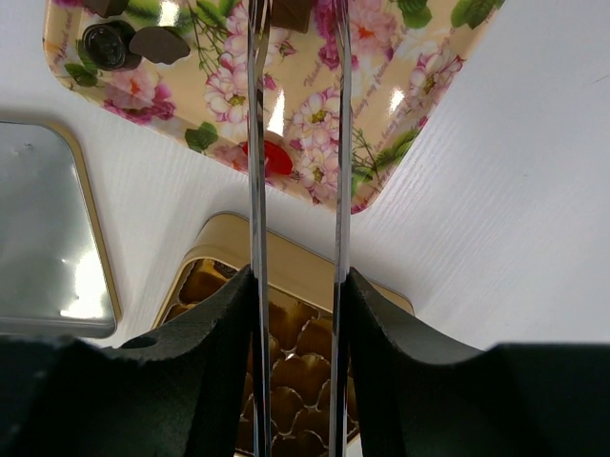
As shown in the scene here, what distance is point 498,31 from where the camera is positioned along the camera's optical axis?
20.6cm

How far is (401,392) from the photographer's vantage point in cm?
5.5

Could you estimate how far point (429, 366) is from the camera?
0.142 feet

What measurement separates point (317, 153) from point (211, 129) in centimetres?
7.0

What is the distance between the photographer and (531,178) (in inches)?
9.69

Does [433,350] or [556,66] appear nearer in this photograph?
[433,350]

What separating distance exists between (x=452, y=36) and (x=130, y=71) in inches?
7.42

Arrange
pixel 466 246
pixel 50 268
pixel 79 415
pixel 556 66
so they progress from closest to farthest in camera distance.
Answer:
pixel 79 415 < pixel 556 66 < pixel 466 246 < pixel 50 268

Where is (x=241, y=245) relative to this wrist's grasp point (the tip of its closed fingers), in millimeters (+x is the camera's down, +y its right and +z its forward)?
(-7, -39, 92)

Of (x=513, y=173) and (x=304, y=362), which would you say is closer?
(x=513, y=173)

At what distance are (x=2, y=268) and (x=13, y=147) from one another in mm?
114

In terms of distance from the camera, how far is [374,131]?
0.234 metres

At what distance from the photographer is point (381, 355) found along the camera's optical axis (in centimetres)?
6.9

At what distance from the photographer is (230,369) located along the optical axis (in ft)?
0.286

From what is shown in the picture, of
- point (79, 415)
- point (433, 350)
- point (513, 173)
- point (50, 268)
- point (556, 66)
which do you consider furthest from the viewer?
point (50, 268)

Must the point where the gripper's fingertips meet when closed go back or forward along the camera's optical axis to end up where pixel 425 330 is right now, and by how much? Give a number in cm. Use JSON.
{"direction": "back", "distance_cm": 6.6}

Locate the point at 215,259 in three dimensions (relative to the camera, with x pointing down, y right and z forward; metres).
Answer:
(0.018, -0.053, 0.219)

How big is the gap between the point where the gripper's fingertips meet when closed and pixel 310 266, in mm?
115

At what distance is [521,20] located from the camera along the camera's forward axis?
203 mm

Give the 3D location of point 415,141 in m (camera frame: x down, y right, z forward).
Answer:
(-0.055, 0.069, 0.238)

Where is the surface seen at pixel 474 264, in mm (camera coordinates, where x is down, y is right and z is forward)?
(27, 126, 280)

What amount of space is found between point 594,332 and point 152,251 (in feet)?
1.199

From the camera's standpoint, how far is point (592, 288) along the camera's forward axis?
0.939 feet

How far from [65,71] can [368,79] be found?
17.7 centimetres

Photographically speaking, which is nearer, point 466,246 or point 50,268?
point 466,246

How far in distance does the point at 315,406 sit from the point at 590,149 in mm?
259

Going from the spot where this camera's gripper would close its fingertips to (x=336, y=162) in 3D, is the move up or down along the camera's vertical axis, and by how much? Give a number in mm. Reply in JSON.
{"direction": "up", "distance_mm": 61}
